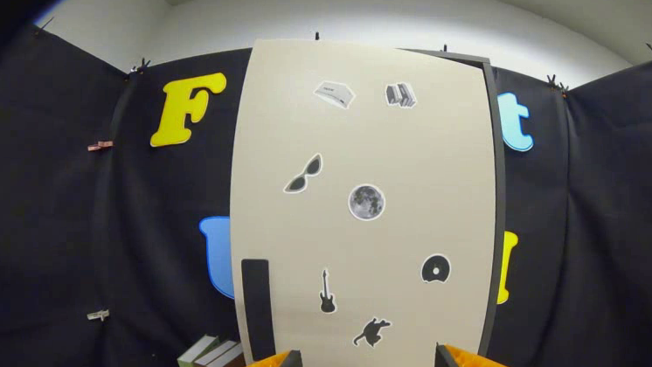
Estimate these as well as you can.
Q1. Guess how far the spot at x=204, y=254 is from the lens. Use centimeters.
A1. Approx. 81.3 cm

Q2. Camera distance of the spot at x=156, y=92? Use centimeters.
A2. Approx. 88.7 cm

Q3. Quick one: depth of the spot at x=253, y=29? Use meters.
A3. Approx. 0.978 m

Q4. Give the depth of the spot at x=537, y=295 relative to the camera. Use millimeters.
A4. Approx. 777 mm

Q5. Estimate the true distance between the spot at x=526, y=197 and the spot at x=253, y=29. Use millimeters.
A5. Approx. 1282 mm

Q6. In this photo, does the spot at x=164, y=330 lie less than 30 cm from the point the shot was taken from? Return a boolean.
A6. False

